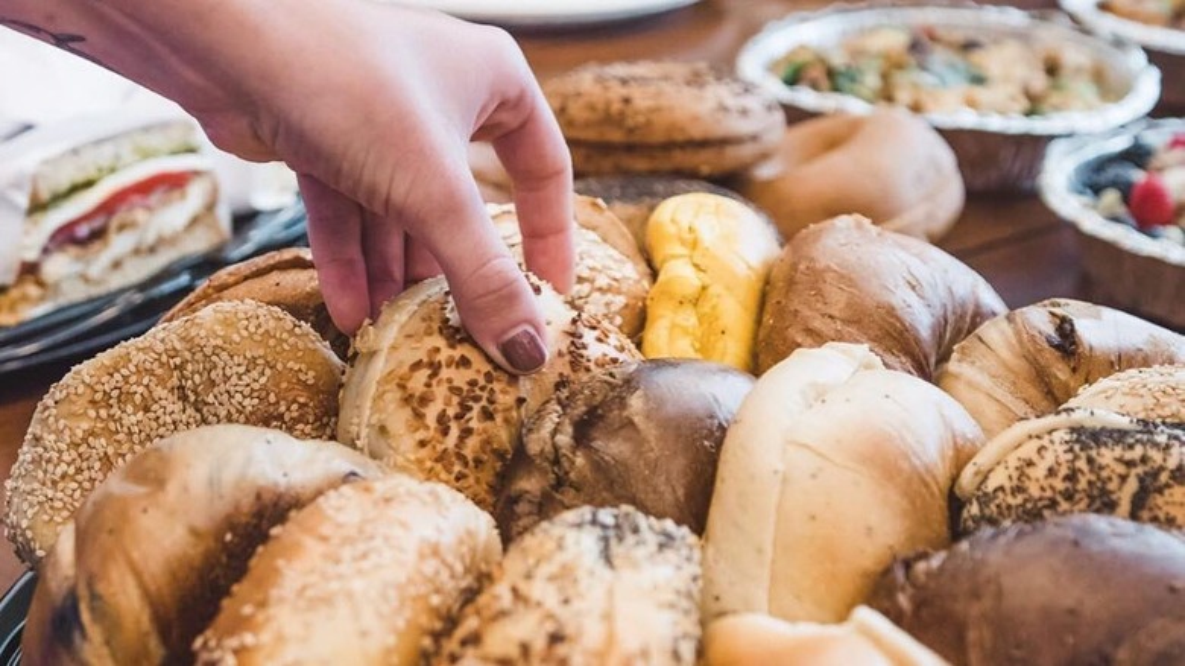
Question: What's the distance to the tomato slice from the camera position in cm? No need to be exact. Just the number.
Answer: 89

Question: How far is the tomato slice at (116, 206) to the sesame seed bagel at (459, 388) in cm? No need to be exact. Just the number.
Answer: 41

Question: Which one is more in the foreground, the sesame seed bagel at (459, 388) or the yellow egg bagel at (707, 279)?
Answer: sesame seed bagel

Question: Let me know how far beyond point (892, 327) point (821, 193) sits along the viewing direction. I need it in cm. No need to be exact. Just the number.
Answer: 23

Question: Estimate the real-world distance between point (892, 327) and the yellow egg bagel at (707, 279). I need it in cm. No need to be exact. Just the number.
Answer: 8

